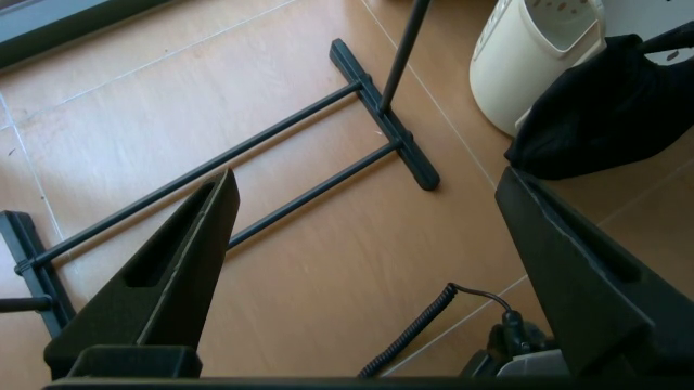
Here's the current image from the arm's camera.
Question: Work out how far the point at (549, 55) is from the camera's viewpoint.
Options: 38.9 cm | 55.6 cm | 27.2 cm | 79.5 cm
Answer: 55.6 cm

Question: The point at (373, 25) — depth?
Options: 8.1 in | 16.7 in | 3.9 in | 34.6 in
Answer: 34.6 in

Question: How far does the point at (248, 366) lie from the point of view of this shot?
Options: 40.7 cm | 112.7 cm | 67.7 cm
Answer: 67.7 cm

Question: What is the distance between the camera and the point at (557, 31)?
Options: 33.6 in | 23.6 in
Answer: 33.6 in

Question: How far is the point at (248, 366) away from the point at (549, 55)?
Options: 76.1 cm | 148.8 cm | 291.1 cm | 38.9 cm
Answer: 76.1 cm

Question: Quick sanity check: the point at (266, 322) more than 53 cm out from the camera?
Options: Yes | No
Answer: Yes

